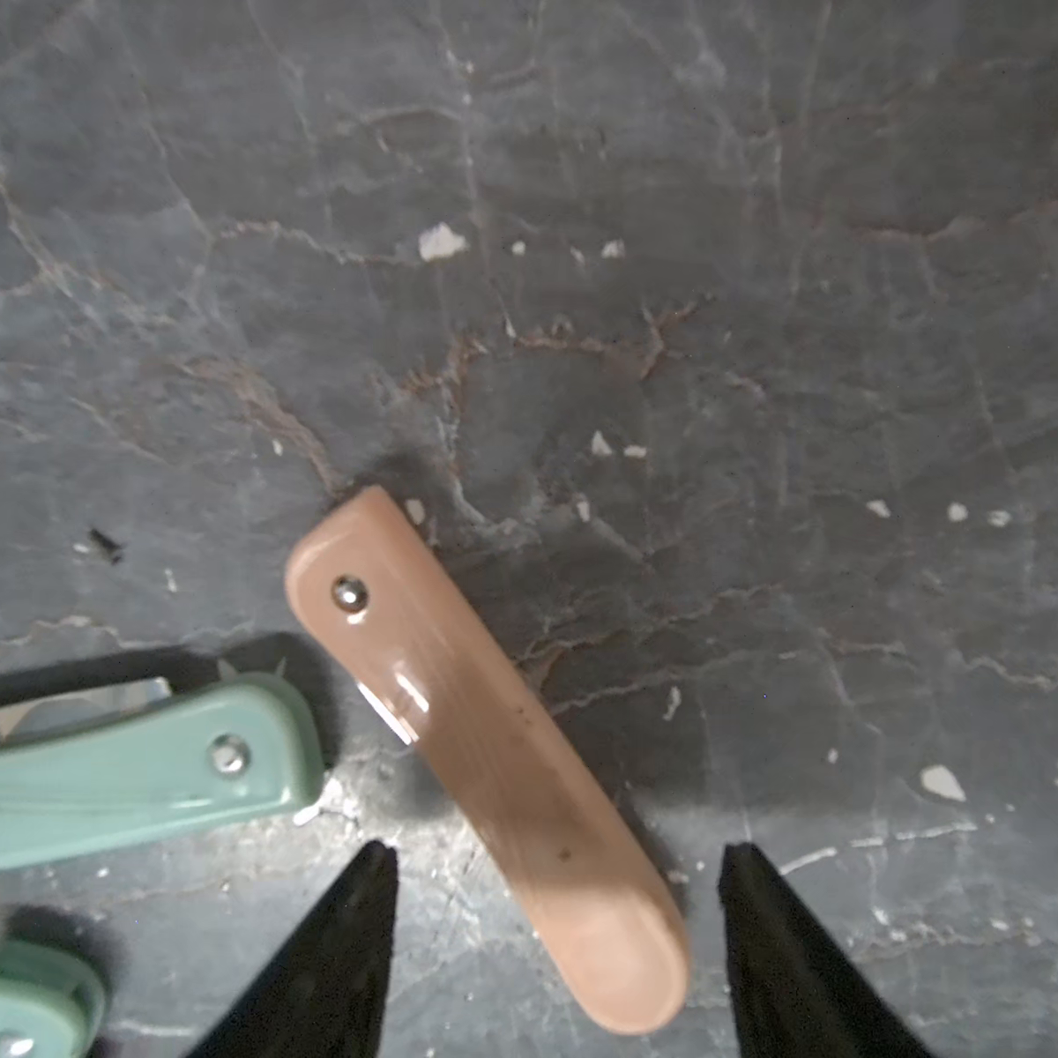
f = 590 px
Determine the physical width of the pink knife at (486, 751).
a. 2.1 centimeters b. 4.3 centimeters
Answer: a
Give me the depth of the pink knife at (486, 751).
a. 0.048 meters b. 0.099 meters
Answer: b
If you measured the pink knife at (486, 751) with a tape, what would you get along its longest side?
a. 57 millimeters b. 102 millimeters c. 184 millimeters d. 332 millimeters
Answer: b
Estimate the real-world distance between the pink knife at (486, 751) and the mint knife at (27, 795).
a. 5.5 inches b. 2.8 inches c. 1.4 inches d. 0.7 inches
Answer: b
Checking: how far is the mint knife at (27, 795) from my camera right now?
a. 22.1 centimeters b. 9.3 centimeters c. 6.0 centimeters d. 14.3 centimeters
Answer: b
